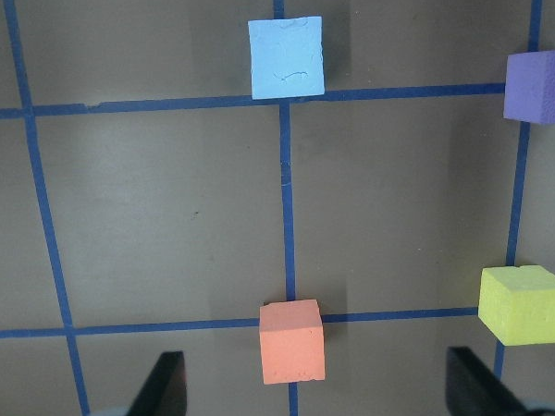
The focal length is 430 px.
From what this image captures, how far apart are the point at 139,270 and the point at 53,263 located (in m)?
0.090

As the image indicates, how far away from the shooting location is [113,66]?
15.76 inches

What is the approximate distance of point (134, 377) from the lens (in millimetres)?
493

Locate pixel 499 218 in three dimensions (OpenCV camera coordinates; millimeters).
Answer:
(230, 11, 444)

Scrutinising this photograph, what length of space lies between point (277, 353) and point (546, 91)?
1.083 ft

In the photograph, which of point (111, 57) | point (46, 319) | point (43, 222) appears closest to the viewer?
point (111, 57)

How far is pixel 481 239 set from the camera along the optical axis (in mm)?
451

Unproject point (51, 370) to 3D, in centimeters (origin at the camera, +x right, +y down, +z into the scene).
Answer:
(-25.6, 18.4, 48.9)

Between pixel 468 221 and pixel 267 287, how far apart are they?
0.727ft

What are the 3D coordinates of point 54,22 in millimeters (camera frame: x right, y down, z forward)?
(-203, -169, 390)

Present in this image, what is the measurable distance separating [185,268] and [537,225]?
0.372 metres

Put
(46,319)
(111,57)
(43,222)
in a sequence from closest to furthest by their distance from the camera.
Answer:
(111,57), (43,222), (46,319)

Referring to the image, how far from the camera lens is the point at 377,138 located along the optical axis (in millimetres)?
421

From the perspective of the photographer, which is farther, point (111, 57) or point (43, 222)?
point (43, 222)

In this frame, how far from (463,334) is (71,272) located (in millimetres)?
433

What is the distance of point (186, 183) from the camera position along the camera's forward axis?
0.431 metres

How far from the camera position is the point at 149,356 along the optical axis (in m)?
0.485

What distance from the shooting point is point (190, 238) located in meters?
0.447

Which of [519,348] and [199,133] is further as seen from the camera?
[519,348]

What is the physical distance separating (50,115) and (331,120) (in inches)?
10.62

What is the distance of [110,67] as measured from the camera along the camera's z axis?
401 millimetres

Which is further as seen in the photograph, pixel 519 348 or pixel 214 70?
pixel 519 348

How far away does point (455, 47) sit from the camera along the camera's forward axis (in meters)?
0.398
